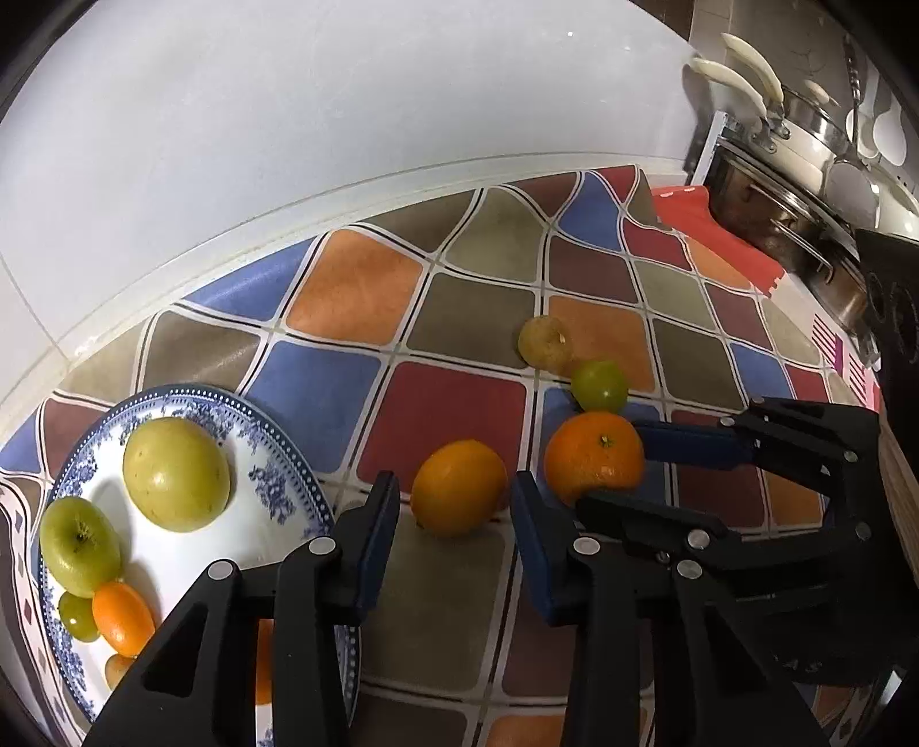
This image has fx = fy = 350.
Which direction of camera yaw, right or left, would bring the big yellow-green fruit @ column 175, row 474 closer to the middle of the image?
left
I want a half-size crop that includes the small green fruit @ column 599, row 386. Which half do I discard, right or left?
left
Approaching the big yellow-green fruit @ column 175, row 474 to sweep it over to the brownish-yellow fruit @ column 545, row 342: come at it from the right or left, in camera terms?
left
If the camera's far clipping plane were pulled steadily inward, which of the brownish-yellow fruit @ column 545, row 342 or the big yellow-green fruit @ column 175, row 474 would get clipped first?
the brownish-yellow fruit
